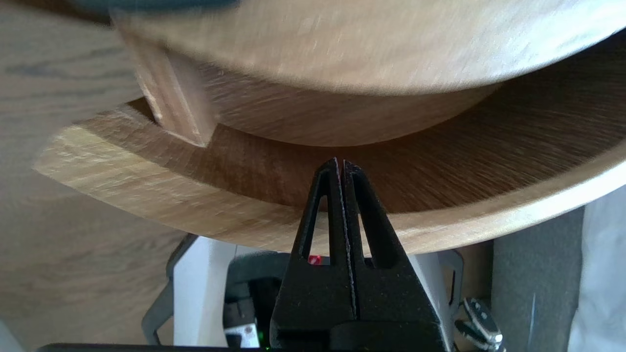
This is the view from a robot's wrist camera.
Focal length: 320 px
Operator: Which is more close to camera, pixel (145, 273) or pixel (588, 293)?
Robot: Pixel (588, 293).
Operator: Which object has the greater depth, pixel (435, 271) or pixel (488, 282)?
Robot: Pixel (488, 282).
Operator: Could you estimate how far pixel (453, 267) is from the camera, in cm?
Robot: Approx. 61.7 centimeters.
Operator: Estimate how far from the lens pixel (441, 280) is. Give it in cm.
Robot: Approx. 62.7 centimeters.
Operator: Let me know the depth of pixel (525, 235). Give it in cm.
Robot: Approx. 63.5 centimeters.
